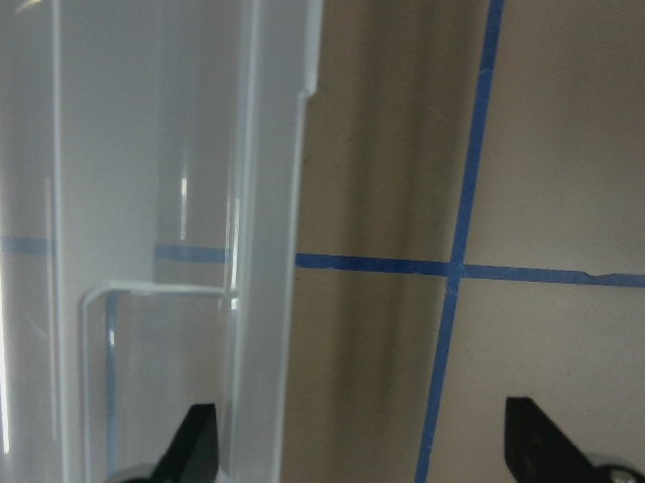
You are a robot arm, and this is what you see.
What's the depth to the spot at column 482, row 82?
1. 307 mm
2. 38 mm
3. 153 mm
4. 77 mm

1

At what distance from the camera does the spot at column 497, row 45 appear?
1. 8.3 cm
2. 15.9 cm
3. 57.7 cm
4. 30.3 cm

4

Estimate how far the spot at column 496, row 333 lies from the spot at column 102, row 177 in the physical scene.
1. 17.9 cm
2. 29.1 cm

2

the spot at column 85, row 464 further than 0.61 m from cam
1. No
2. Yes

1

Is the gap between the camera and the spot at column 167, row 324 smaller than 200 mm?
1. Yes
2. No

2

